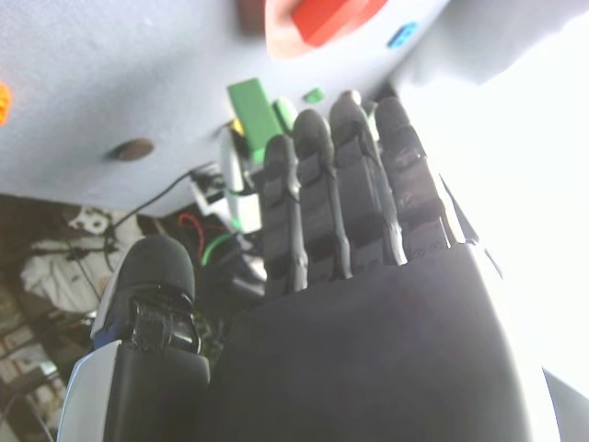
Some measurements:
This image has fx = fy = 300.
Question: Not the pixel distance, the real one: how far is the point at (132,98) from the point at (61,52) (millimetres)? Just the number.
Answer: 80

Question: Not the pixel distance, the real one: how far is the point at (64,130) from the point at (143,75) (millimetres)? Just the number.
Answer: 87

Question: Not the pixel distance, the real one: how far is the point at (515,55) from the point at (104,62) (millimetres)? Just the number.
Answer: 471

Question: Between the point at (61,52) and the point at (143,75), which is at greater depth?
Answer: point at (143,75)

Question: Give me the depth of the point at (64,130). I need it in millimetres. Just the number.
Answer: 258

Question: What's the distance from my viewpoint to the point at (104,62) (millimetres)? Just the number.
Answer: 213

Question: From this vantage point, how far off is the point at (236,40) (millimetres)? Just the number.
Answer: 264

